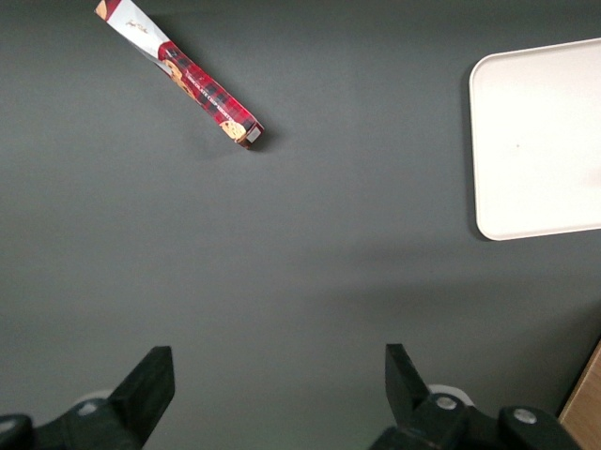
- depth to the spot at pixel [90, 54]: 529 mm.
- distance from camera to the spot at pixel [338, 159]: 543 mm.
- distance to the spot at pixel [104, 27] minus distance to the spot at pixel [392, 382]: 388 mm.
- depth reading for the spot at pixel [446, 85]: 518 mm.
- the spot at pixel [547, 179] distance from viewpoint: 534 mm.
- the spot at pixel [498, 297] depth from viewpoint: 572 mm.
